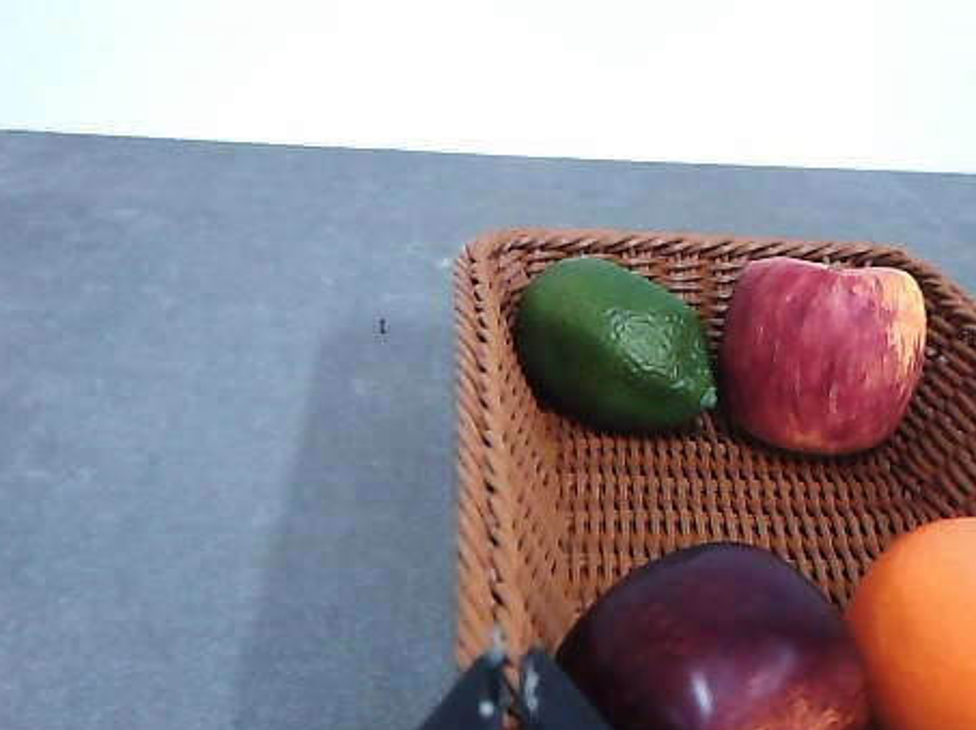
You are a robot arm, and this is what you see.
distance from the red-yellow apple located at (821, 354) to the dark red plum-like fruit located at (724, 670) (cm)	16.5
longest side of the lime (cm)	8.4
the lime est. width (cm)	5.7
